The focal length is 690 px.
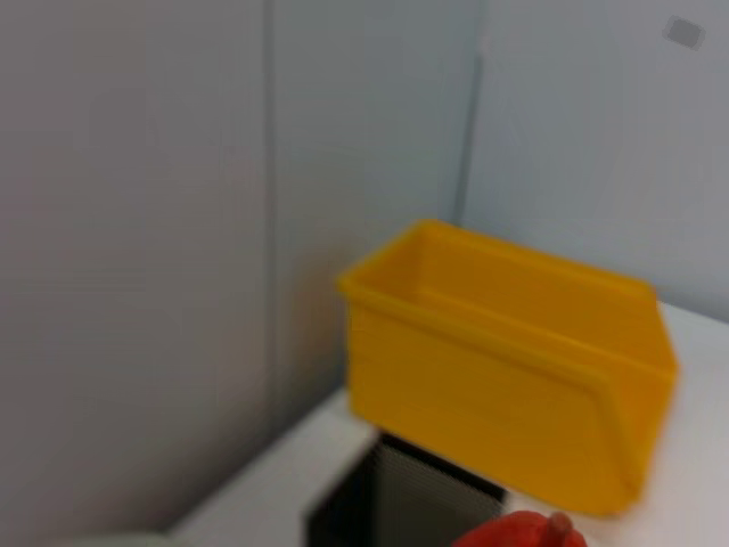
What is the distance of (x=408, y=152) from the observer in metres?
0.68

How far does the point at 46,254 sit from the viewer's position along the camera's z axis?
0.33 metres

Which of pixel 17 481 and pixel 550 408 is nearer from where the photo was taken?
pixel 17 481

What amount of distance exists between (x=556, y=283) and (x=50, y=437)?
0.36 meters

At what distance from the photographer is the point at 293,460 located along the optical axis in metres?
0.48

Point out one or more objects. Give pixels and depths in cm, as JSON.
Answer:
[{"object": "trash can", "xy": [507, 359], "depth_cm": 42.9}]

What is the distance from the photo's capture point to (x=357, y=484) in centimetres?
33.9

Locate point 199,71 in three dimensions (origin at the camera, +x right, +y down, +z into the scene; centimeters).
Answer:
(-8.7, -11.4, 38.6)

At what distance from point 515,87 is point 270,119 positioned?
390 mm

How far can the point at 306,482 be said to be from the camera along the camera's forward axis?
1.524 feet

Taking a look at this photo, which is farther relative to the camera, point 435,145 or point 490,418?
point 435,145

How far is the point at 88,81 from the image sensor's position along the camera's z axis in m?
0.33

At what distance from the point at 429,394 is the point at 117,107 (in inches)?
10.70

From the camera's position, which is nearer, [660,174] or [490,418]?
[490,418]

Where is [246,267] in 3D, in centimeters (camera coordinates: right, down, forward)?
(-7.6, -0.6, 47.9)

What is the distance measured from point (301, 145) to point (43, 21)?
21.8 cm

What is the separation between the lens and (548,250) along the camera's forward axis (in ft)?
2.65

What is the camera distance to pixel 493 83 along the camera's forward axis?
763mm
